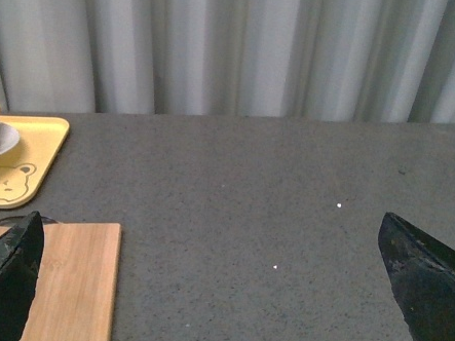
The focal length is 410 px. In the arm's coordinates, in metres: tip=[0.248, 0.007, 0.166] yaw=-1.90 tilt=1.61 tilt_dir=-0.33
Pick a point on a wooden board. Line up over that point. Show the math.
Wooden board: at (67, 334)
Where the gripper would land: below the image
Error right in the image ≈ -0.103 m
Error up in the image ≈ 0.153 m
Image right, in the arm's axes = (cos(yaw), sin(yaw)) = (cos(-1.90), sin(-1.90)) = (-0.323, -0.946)
Image up, in the arm's axes = (-sin(yaw), cos(yaw)) = (0.946, -0.323)
Move = error right * image right + error up * image up = -0.103 * (-0.323, -0.946) + 0.153 * (0.946, -0.323) = (0.178, 0.048) m
Target = tip + move = (0.248, 0.007) + (0.178, 0.048) = (0.426, 0.055) m
Distance to move = sqrt(0.178^2 + 0.048^2) = 0.184 m
Lined up before moving (within 0.02 m)? 0.184 >= 0.02, so no
